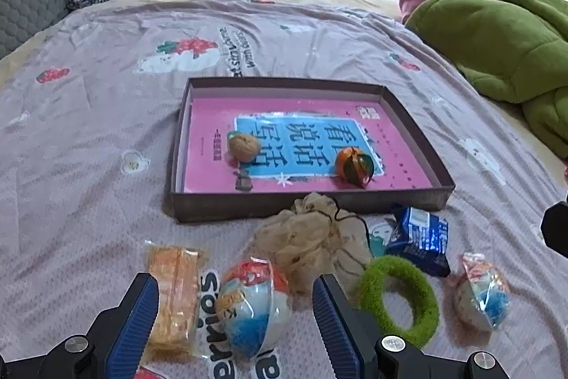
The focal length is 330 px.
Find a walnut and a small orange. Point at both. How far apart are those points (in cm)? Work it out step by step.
Walnut: pixel (244, 146), depth ≈ 33.7 cm
Small orange: pixel (354, 163), depth ≈ 31.0 cm
Difference across the image ≈ 11.1 cm
Depth difference = 33.7 - 31.0 = 2.7 cm
Total distance = √(difference across the image² + depth difference²) = √(11.1² + 2.7²) = 11.4 cm
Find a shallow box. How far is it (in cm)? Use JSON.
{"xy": [309, 180], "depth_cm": 33.5}
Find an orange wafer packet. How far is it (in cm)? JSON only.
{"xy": [175, 304], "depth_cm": 21.3}
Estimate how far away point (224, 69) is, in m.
0.51
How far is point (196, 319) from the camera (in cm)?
21.7
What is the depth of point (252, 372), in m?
0.20
